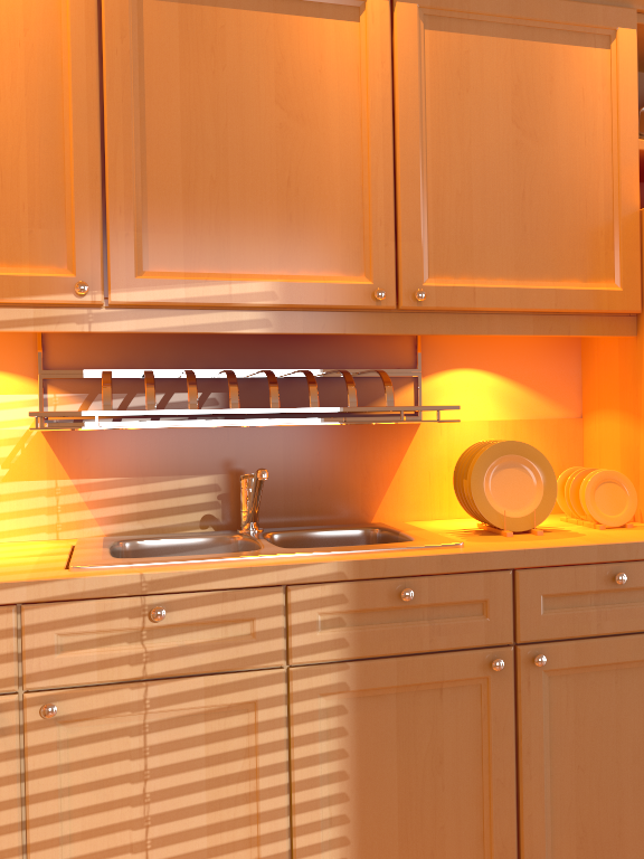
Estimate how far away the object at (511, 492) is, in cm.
220.1
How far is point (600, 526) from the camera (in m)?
2.350
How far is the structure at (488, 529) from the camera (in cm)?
225.3
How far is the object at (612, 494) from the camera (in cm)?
227.4
